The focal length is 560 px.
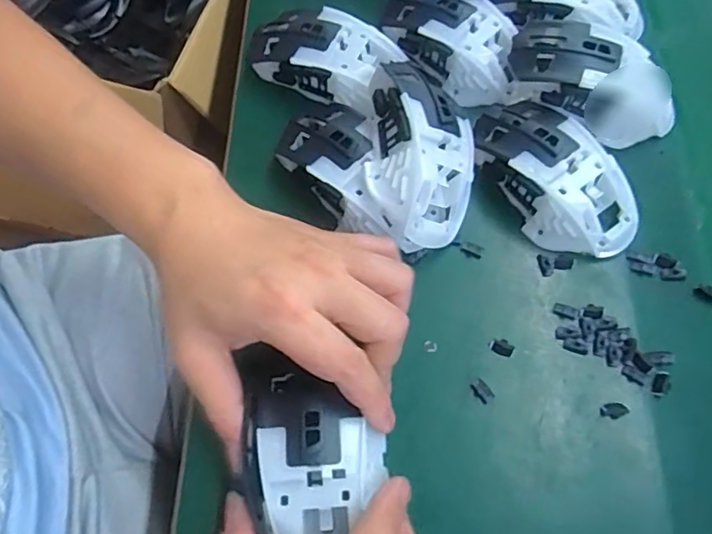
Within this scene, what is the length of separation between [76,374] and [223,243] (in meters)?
0.18

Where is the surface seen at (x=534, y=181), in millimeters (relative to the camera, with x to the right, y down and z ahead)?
(103, -49, 320)

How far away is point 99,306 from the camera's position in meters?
0.40

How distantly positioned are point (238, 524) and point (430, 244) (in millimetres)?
176

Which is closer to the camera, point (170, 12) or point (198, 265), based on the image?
point (198, 265)

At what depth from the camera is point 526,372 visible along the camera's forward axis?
310 mm

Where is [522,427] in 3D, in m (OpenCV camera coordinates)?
(0.089, 0.086, 0.299)

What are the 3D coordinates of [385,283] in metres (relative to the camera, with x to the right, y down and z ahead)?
(0.015, 0.008, 0.281)

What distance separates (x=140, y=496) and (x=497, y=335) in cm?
27.3

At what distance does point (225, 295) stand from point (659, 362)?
23.7 cm

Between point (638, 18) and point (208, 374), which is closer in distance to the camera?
point (208, 374)

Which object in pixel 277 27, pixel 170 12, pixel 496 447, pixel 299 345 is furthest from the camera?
pixel 170 12

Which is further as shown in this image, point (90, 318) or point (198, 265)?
point (90, 318)

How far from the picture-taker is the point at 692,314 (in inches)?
12.57

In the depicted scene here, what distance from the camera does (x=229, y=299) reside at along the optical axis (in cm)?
26.2

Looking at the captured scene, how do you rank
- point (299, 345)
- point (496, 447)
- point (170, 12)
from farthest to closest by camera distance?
point (170, 12) > point (496, 447) > point (299, 345)

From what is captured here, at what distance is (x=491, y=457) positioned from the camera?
0.958 ft

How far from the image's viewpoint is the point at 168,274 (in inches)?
11.02

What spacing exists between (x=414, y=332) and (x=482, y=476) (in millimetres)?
84

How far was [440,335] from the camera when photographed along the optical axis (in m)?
0.32

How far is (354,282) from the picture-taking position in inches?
10.89

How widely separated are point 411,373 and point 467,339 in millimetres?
38

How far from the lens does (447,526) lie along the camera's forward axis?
0.928 ft
